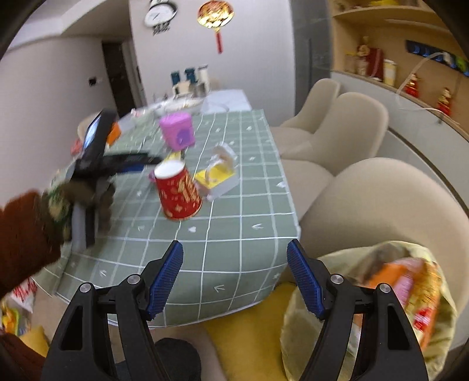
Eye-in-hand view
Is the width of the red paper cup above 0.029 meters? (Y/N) Y.
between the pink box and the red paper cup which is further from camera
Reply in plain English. The pink box is further away.
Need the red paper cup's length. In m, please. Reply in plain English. Roughly 0.100 meters at its longest.
